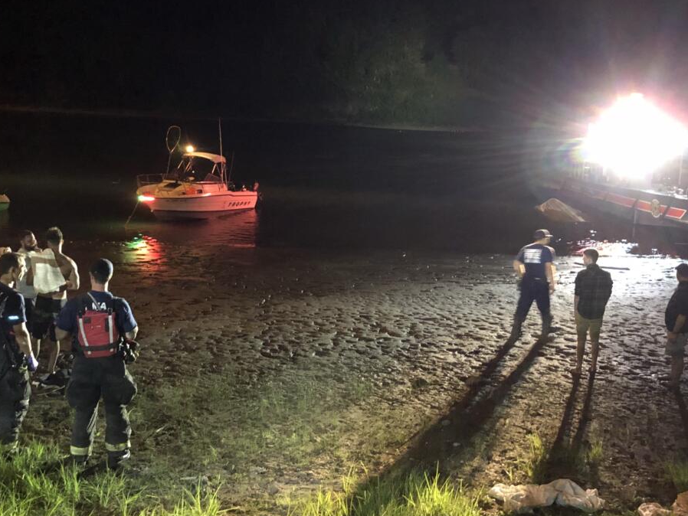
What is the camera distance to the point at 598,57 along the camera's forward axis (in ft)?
240

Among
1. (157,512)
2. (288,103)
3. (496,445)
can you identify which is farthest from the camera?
(288,103)

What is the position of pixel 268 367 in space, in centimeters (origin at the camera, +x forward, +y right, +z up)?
(819, -87, -126)

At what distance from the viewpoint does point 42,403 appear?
682cm

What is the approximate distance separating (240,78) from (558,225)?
2174 inches

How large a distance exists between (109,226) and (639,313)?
16793 millimetres

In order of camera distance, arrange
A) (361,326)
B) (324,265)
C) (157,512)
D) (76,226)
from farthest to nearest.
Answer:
(76,226), (324,265), (361,326), (157,512)

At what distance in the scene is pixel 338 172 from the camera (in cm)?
5120

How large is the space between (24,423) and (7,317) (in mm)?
1444

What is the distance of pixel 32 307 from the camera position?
716 centimetres

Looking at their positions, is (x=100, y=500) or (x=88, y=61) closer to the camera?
(x=100, y=500)

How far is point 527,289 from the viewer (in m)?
8.87

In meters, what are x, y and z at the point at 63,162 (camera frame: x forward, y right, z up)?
(50.10, -20.14, 6.87)

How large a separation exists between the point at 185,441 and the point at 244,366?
2185mm

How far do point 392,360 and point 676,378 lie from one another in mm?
3079

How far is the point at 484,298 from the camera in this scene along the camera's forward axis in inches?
471

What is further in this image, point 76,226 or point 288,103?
point 288,103

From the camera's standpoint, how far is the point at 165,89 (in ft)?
233

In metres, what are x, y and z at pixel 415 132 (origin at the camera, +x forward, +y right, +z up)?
(65.96, 6.75, 11.84)

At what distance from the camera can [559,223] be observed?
2516 cm

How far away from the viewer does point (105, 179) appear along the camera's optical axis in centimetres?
4215

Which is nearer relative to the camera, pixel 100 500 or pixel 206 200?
pixel 100 500

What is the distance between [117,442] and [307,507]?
1.60 meters
